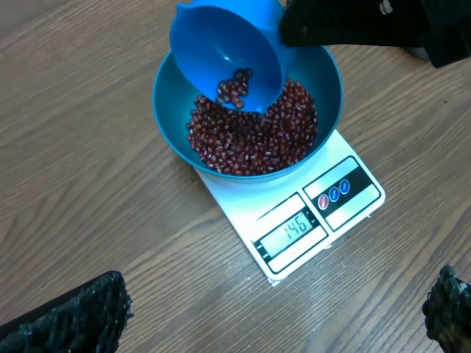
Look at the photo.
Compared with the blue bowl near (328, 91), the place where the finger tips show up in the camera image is lower.
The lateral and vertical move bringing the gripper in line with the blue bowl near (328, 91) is 0.04 m to the right and 0.01 m up.
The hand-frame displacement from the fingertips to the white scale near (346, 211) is 0.07 m to the right, 0.11 m down and 0.21 m forward.
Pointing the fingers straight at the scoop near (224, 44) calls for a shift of 0.04 m to the left and 0.06 m up.
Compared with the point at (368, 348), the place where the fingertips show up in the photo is higher.
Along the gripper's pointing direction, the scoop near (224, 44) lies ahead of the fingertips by 0.18 m.
